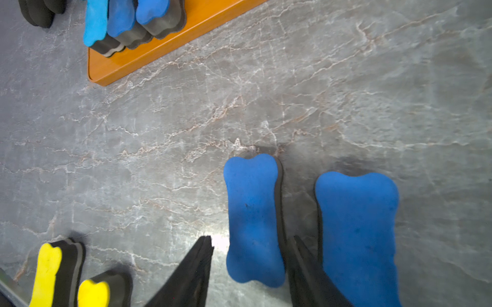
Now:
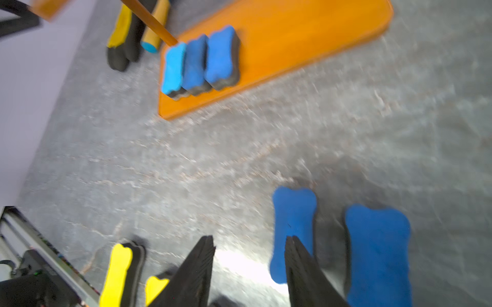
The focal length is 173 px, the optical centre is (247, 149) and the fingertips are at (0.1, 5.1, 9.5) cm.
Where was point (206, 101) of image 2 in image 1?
[145, 54]
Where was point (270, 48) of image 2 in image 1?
out of view
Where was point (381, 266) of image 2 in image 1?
[360, 248]
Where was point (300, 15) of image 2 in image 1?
out of view
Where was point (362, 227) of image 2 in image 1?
[338, 201]
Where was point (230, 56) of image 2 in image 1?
out of view
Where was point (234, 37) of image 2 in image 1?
out of view
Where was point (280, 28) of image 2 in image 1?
out of view
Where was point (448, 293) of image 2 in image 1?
[440, 271]
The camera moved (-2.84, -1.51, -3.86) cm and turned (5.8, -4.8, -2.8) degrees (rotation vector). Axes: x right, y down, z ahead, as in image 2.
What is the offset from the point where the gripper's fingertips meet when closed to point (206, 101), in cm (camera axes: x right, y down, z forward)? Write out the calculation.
Match in image 1: (145, 54)
Lens distortion: small
Corrected for the turn = (145, 54) rotated by (-5.8, 4.8, 2.8) degrees = (172, 75)
Shift in x = 172 - 206 = -34 px
Pixels from centre = 172 - 247 = -75 px
Depth = (focal length * move right - pixels from centre * move ahead) / shift = (173 * (-2.84) - (-75) * (-3.86)) / (-34) = (-491.32 - 289.5) / (-34) = -780.82 / (-34) = 23.0 cm
Right of the camera ~ -5.4 cm
Down from the camera ~ -6.0 cm
From the fingertips = (right, down, depth) - fingertips = (-5.4, -6.0, 23.0) - (0.1, 5.1, 9.5) = (-5.5, -11.1, 13.5) cm
Is that point where the fingertips would close? no
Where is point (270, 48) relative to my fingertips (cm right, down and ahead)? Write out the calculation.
Match in image 1: out of view, so can't triangulate
Estimated depth ~ 20.6 cm
Right of the camera ~ 2.8 cm
Down from the camera ~ -11.2 cm
From the fingertips = (right, down, depth) - fingertips = (2.8, -11.2, 20.6) - (0.1, 5.1, 9.5) = (2.7, -16.3, 11.1) cm
Is that point where the fingertips would close? no
